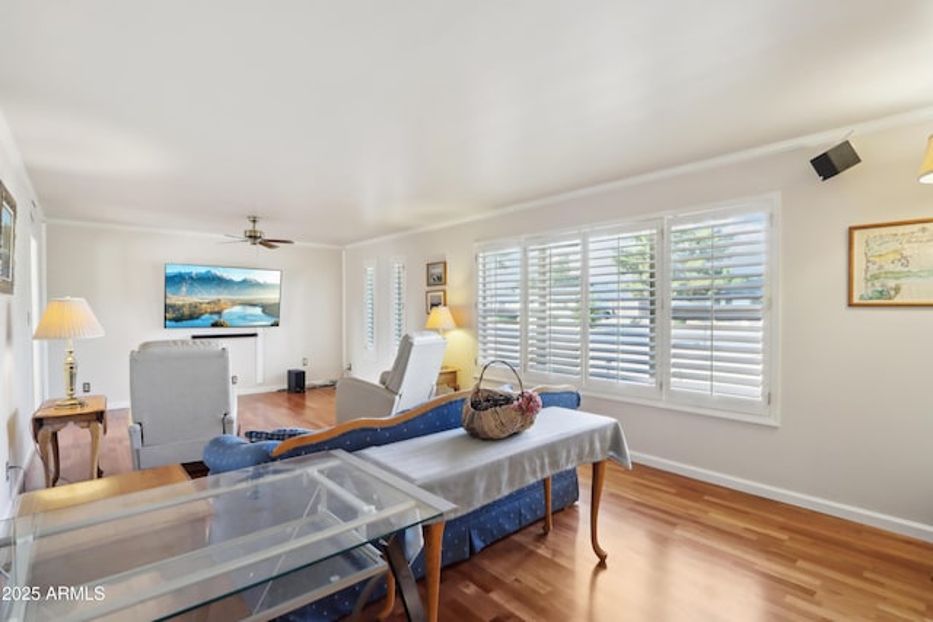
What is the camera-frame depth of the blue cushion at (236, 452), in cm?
184.0
